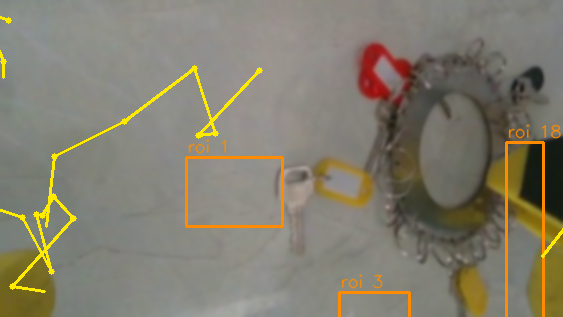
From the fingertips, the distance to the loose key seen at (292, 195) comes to 7 inches.
